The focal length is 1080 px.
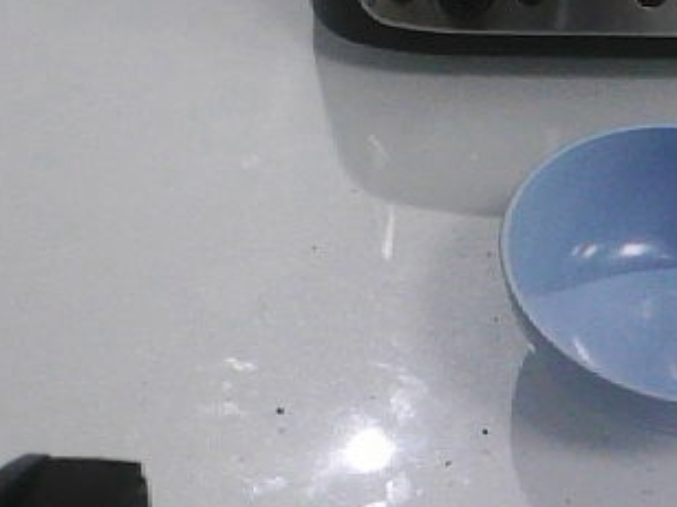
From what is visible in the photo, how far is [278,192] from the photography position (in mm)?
491

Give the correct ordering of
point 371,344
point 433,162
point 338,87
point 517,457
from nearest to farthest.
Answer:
point 517,457 → point 371,344 → point 433,162 → point 338,87

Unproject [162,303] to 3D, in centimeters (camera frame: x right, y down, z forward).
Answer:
(-7.2, 2.1, 45.2)

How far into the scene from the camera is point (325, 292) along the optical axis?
45.1cm

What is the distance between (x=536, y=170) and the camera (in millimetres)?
415

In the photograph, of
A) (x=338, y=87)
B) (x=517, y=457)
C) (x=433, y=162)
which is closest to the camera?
(x=517, y=457)

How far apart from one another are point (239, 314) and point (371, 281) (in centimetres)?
5.6

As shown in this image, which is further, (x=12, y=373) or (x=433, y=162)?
(x=433, y=162)

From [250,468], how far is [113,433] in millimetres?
55

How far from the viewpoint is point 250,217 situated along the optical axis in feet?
1.580

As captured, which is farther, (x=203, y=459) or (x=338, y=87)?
(x=338, y=87)

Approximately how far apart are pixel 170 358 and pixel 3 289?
8.2cm

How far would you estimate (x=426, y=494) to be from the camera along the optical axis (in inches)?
15.11

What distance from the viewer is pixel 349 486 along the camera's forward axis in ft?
1.276

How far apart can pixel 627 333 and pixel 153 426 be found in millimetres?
187

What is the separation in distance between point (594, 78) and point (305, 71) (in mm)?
144

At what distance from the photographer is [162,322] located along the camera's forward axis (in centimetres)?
44.5

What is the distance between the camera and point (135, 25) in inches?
22.81

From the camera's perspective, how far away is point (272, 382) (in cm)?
42.2

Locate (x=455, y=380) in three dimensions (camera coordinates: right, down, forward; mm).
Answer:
(45, 49, 417)

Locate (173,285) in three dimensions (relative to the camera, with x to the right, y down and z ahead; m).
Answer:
(-0.068, 0.014, 0.458)

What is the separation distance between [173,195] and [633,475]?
0.778 feet

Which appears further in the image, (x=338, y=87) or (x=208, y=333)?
(x=338, y=87)
